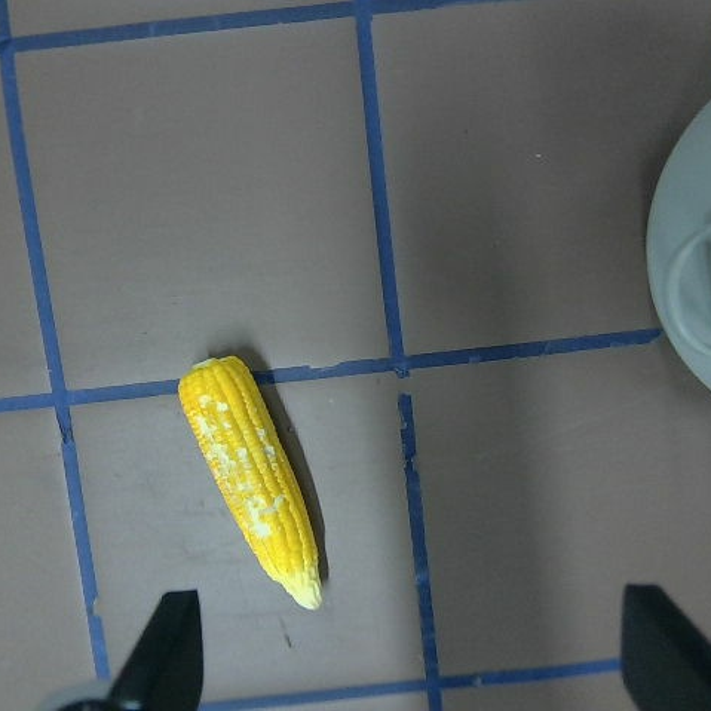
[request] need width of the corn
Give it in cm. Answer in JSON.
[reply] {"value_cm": 4.7}
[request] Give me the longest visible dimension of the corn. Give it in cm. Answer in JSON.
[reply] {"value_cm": 19.0}
